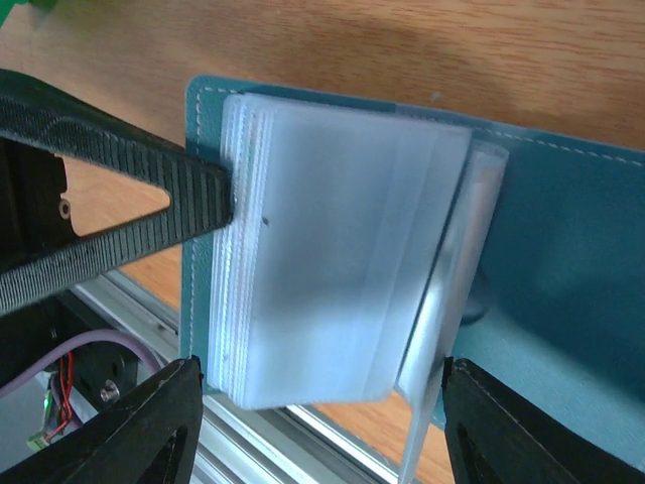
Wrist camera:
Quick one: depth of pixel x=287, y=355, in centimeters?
12.0 cm
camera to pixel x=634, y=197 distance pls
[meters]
0.101 m
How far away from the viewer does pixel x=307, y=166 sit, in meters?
0.100 m
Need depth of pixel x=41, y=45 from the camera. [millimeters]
252 mm
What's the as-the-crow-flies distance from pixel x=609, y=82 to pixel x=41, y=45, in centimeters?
30.7 cm
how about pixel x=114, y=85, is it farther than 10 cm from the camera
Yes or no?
yes
